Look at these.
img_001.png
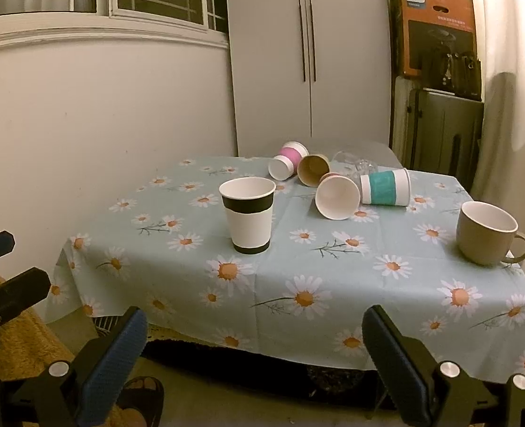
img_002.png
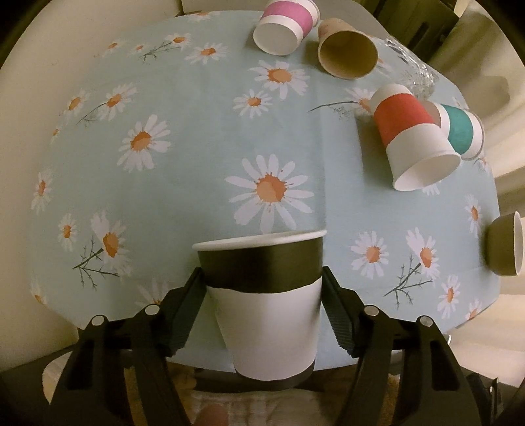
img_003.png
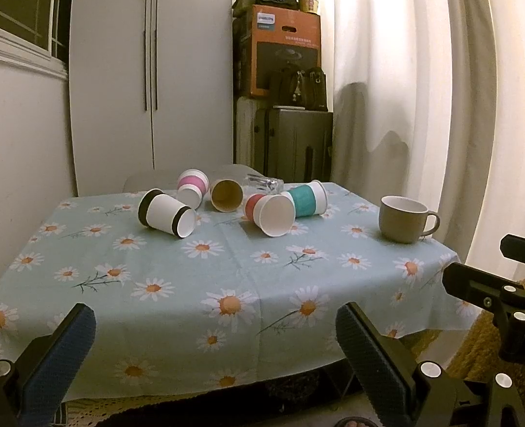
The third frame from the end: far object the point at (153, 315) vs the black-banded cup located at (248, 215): point at (153, 315)
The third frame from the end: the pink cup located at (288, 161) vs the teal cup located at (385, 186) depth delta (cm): 14.8
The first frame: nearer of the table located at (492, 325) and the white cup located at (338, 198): table
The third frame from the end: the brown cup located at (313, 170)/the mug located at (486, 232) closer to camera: mug
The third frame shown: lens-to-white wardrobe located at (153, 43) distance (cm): 148.3
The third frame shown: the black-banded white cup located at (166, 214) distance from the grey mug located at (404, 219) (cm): 42.0
